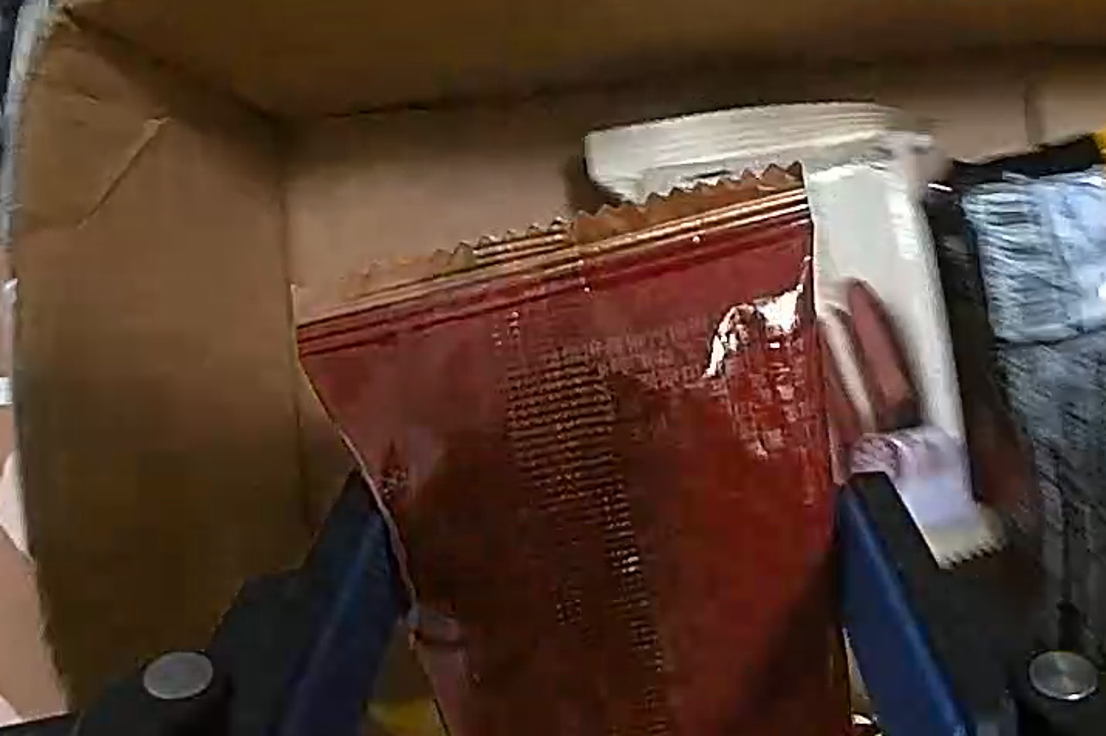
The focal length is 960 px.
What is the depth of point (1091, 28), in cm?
21.3
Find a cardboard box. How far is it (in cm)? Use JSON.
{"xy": [240, 129], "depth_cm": 20.9}
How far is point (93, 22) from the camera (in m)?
0.143
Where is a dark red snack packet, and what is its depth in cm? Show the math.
Position in the image: (585, 429)
Endpoints: (406, 576), (828, 460)
Apparent size = sqrt((828 - 406)^2 + (576 - 460)^2) = 438 px
Actual size: about 5.1 cm
Depth = focal length * actual size / apparent size = 960 * 5.1 / 438 = 11.2 cm
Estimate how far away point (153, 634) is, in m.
0.152
